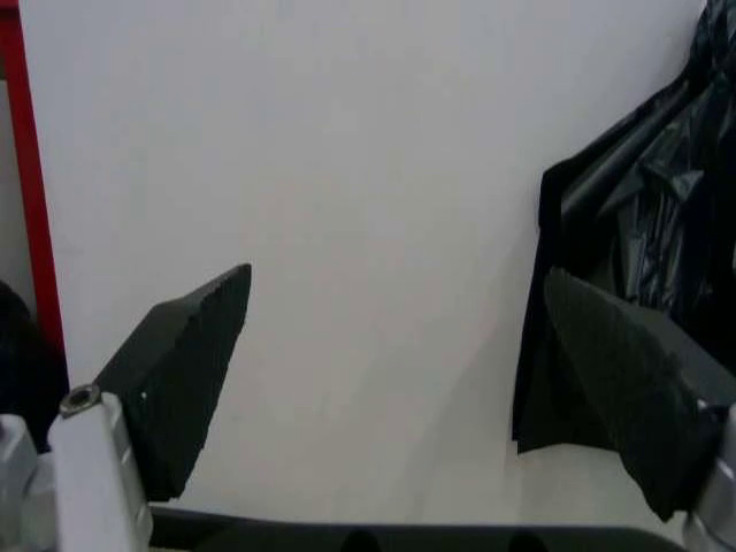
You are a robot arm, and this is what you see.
A string stretched from the bag near column 644, row 196 to the surface at column 636, row 60 would measure 11 centimetres.
From the lens, the bag near column 644, row 196 is about 40 centimetres away.
From where the picture was taken, the surface at column 528, row 253 is about 45 centimetres away.
Taking depth into account, the surface at column 429, row 184 and the surface at column 675, row 43 are 28 centimetres apart.
